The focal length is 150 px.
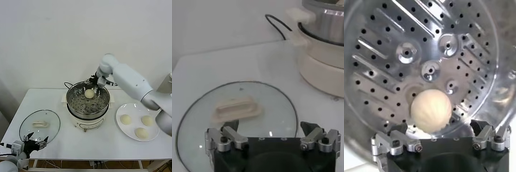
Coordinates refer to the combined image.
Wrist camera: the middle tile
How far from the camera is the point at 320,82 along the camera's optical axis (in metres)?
0.40

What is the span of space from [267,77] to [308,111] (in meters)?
0.17

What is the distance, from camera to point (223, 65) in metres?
0.56

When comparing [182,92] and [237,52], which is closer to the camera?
[182,92]

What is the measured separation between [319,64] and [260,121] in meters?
0.20

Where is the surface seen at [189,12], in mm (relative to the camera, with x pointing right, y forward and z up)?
(-244, 553, 259)

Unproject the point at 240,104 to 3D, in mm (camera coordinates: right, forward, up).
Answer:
(-39, 338, -41)

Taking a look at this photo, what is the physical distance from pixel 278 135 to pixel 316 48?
0.21 meters

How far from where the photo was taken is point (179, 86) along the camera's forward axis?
49.3cm

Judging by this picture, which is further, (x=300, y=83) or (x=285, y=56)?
(x=285, y=56)

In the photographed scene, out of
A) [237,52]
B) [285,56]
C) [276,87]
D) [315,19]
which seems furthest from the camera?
[237,52]

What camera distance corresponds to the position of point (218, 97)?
42.8cm

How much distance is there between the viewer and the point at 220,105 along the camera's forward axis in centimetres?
33.6

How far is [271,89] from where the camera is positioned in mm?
436

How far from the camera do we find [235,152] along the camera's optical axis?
14.4 centimetres

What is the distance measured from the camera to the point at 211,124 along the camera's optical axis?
14.10 inches

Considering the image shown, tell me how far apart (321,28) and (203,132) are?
0.34 metres

